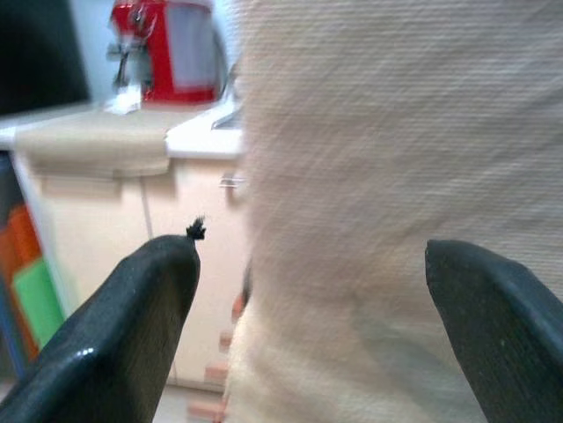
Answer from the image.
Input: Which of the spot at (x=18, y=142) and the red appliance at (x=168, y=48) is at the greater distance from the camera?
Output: the red appliance at (x=168, y=48)
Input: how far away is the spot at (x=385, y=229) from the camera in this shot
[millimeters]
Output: approximately 132 millimeters
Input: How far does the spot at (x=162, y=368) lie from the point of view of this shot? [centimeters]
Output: approximately 7.7 centimeters
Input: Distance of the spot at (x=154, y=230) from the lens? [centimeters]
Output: approximately 79.7 centimeters
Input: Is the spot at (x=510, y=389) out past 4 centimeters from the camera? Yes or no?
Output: yes
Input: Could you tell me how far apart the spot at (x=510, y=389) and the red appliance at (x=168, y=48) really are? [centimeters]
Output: approximately 98.2 centimeters
